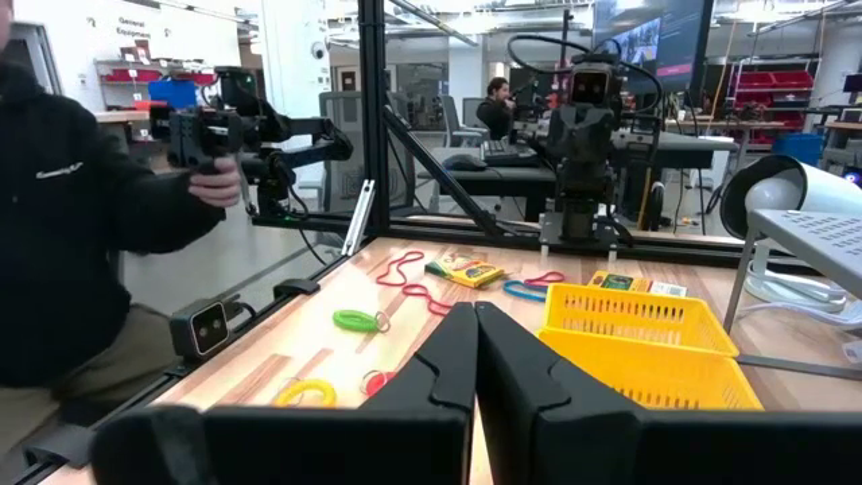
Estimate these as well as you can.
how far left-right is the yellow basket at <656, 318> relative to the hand right: 0.222 m
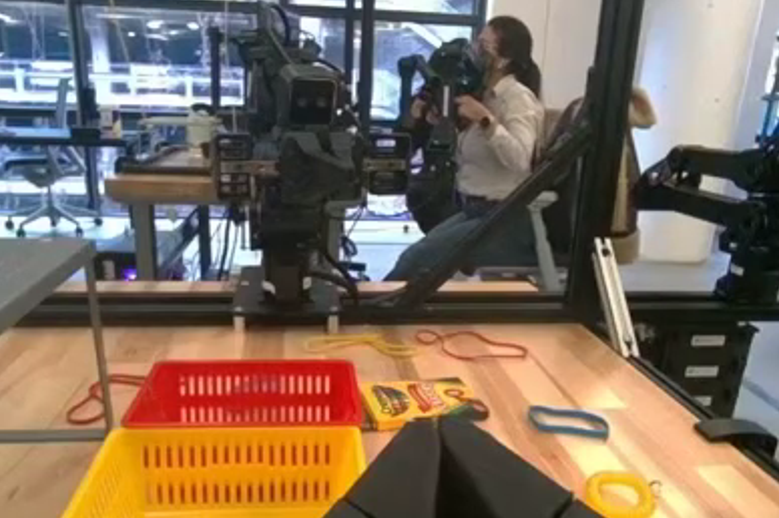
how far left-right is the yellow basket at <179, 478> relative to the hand left: 0.138 m
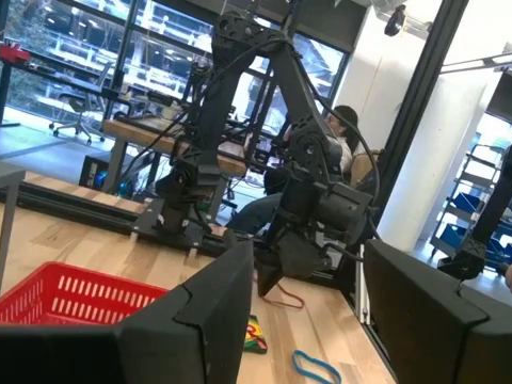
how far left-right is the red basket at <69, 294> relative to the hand left: 0.243 m
